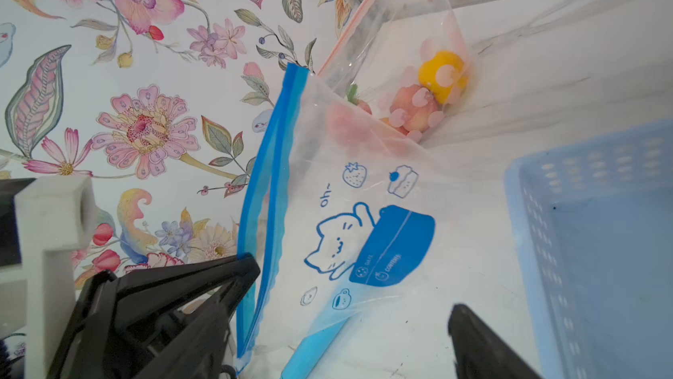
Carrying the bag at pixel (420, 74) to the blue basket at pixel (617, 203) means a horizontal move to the right in the frame.
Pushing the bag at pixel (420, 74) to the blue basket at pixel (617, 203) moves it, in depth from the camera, closer
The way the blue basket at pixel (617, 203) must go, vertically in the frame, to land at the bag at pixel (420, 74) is up.
